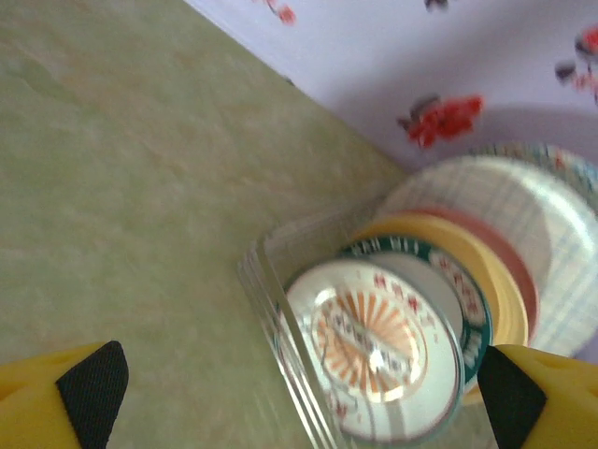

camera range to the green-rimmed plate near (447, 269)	34.6 centimeters
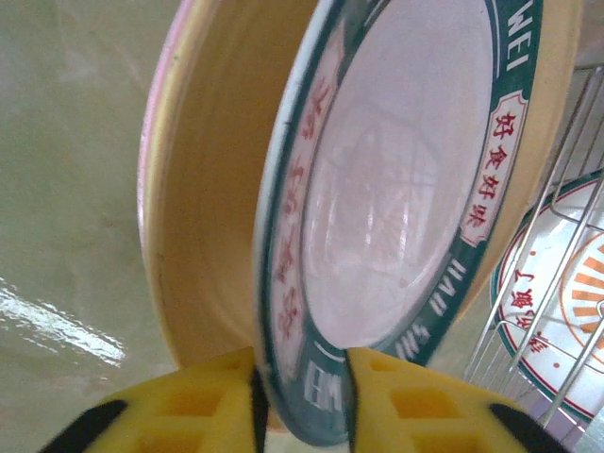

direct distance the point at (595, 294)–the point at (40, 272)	29.0 centimeters
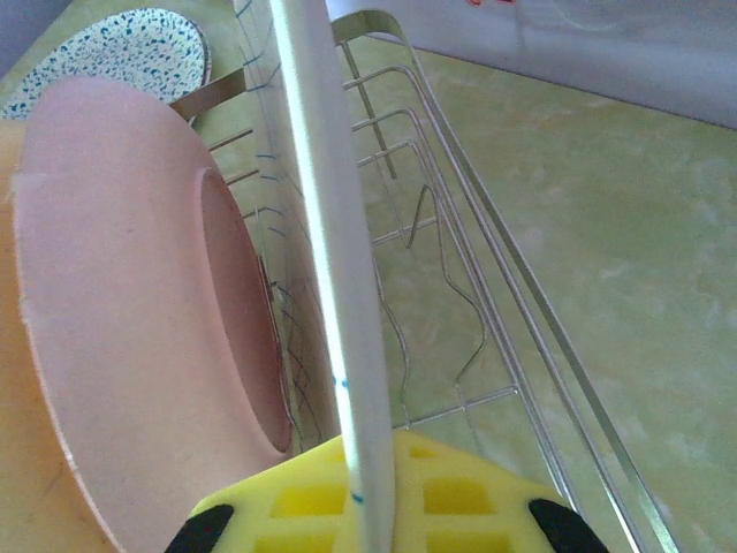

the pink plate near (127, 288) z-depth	10.5 centimeters
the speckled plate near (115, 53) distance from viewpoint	46.0 centimeters
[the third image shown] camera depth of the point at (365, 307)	6.0 centimeters
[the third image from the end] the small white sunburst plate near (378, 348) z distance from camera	33.6 centimeters
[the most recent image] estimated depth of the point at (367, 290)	6.0 centimeters
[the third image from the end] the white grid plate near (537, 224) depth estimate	38.9 centimeters
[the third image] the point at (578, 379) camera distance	23.4 centimeters
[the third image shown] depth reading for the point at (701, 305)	23.6 centimeters
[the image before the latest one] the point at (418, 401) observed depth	7.0 centimeters
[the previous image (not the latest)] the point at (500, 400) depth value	6.4 centimeters
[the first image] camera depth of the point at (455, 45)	43.2 centimeters
